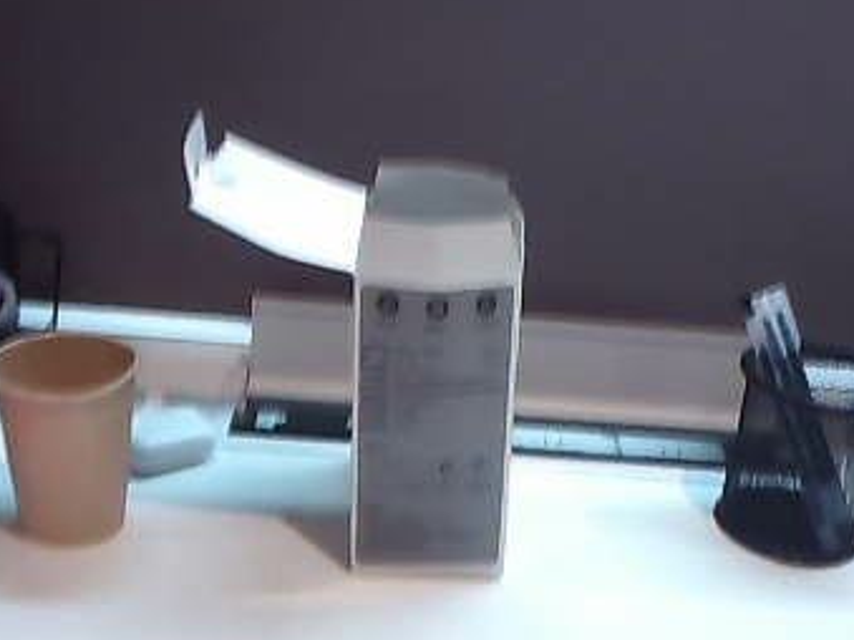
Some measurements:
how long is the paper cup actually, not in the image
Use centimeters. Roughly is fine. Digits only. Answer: 11
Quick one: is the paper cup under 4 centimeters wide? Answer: no
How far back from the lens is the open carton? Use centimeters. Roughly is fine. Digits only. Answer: 54
